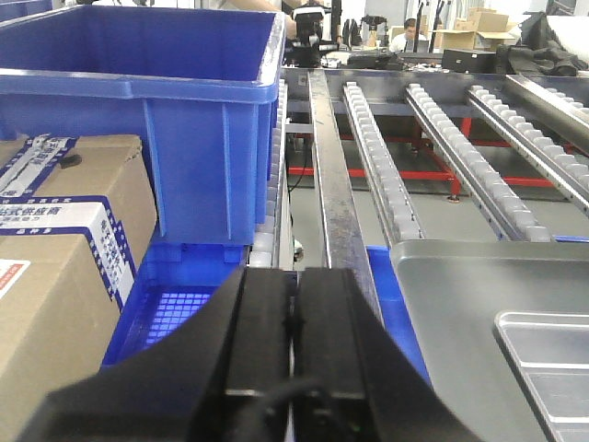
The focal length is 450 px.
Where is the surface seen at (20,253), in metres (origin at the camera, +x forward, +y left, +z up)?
(0.278, 0.160, -0.032)

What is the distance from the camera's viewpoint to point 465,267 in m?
0.457

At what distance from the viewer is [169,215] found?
0.446m

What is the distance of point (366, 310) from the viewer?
9.7 centimetres

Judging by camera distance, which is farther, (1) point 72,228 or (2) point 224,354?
(1) point 72,228

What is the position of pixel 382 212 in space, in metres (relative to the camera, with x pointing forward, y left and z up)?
(0.582, -0.126, -0.014)

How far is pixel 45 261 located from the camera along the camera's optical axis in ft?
0.885

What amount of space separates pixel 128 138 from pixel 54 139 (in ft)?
0.236

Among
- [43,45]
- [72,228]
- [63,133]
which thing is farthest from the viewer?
[43,45]

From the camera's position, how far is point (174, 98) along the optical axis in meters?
0.366

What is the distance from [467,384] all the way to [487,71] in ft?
3.936

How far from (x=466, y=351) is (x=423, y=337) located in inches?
1.29

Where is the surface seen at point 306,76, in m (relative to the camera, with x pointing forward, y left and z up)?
(1.124, -0.056, 0.307)

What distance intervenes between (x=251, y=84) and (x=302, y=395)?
12.65 inches

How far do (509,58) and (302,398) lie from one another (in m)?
1.417

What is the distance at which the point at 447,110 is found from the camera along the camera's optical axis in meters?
1.136

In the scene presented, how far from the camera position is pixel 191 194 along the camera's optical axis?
43.3cm

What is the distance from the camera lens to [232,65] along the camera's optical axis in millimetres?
804

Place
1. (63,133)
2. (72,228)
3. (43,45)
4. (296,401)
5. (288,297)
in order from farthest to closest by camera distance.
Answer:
1. (43,45)
2. (63,133)
3. (72,228)
4. (288,297)
5. (296,401)

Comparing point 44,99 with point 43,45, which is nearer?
point 44,99

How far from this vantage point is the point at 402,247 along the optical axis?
46.6 centimetres

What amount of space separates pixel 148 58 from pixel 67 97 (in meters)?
0.451

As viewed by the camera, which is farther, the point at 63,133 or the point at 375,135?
the point at 375,135
